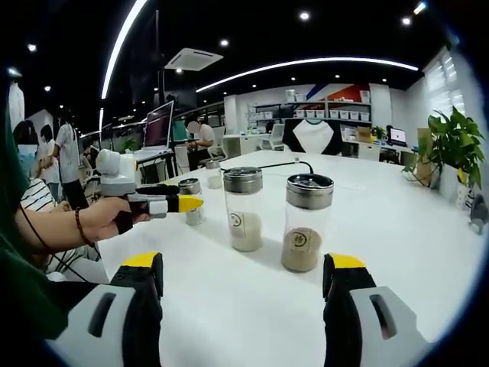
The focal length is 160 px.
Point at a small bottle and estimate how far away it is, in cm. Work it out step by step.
Location: (212, 166)
Edge pixels: (212, 159), (215, 188)
Span in pixels = sqrt((215 - 212)^2 + (188 - 159)^2) = 29 px
Physical span ≈ 8.8 cm
Distance = focal length * physical span / span in pixels = 160 * 8.8 / 29 = 48.6 cm
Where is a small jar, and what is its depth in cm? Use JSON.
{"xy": [309, 191], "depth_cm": 14.6}
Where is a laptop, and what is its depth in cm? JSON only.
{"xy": [158, 122], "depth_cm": 73.5}
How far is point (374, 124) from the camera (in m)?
3.161
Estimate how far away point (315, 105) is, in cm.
432.0
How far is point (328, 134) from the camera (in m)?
1.044
